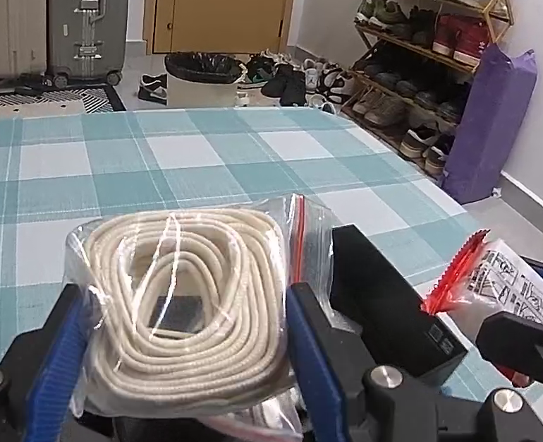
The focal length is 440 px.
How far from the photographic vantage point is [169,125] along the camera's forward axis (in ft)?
1.755

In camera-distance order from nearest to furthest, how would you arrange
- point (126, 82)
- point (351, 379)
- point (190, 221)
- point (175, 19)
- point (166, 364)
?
point (351, 379) → point (166, 364) → point (190, 221) → point (126, 82) → point (175, 19)

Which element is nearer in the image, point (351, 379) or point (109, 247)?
point (351, 379)

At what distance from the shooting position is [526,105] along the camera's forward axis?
1.366 meters

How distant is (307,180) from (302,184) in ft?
0.040

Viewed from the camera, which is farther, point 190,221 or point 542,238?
point 542,238

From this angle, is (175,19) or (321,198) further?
(175,19)

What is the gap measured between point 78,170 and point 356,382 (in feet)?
1.298

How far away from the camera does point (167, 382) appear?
0.104m

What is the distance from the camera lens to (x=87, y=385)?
104mm

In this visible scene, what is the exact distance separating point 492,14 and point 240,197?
4.669 feet

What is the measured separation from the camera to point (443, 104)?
151.7 centimetres

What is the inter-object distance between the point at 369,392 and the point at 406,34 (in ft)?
5.795

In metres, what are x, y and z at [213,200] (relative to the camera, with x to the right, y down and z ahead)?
(-0.056, -0.019, 0.415)

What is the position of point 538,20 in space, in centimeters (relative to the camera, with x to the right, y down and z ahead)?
(102.7, -68.1, 125.4)

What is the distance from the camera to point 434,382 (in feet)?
0.678

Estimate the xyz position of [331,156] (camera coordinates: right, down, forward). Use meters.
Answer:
(0.077, -0.081, 0.546)

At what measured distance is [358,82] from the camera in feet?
6.501

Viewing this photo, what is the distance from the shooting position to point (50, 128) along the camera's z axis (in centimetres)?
46.8

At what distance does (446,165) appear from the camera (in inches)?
59.59

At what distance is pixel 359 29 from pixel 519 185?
97.7cm

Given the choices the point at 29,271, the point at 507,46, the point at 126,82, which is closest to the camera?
the point at 29,271

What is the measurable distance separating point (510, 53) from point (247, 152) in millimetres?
1427
